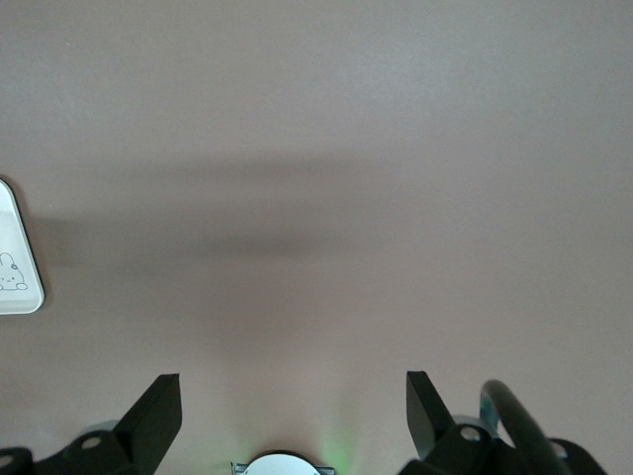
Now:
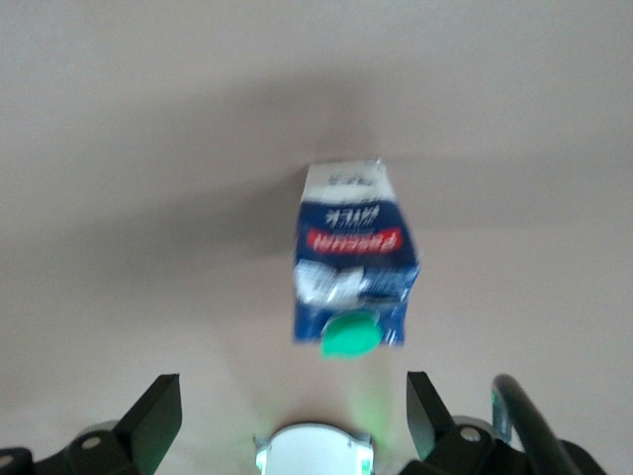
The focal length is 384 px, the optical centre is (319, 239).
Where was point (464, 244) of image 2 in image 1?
[423, 311]
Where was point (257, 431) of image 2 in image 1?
[236, 459]
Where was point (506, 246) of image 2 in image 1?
[453, 316]
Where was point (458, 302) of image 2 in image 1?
[416, 356]
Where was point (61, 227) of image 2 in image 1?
[128, 256]
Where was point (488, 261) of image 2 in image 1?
[439, 326]
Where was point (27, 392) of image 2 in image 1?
[41, 395]
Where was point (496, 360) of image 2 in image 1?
hidden
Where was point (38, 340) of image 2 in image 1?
[71, 347]
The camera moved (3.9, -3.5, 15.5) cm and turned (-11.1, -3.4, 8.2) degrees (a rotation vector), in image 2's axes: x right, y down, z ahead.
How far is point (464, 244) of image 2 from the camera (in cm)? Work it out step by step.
Same point in image 1: (423, 311)
Lens distortion: small
Without the rotation = (423, 311) rotated by (11.1, 3.4, -8.2) degrees = (450, 219)
Disparity in y = 219 − 244 = -25 px
Pixels from centre = 219 − 239 = -20 px
Depth = (focal length × move down − pixels from centre × move ahead) / disparity = (384 × (-3.5) − (-20) × 15.5) / (-25) = (-1344 − (-310)) / (-25) = -1034 / (-25) = 41.4 cm
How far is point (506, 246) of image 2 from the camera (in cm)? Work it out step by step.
Same point in image 1: (453, 316)
Lens distortion: small
Without the rotation = (453, 316) rotated by (11.1, 3.4, -8.2) degrees = (481, 220)
Disparity in y = 220 − 246 = -26 px
Pixels from centre = 220 − 239 = -19 px
Depth = (focal length × move down − pixels from centre × move ahead) / disparity = (384 × (-3.5) − (-19) × 15.5) / (-26) = (-1344 − (-294.5)) / (-26) = -1049.5 / (-26) = 40.4 cm
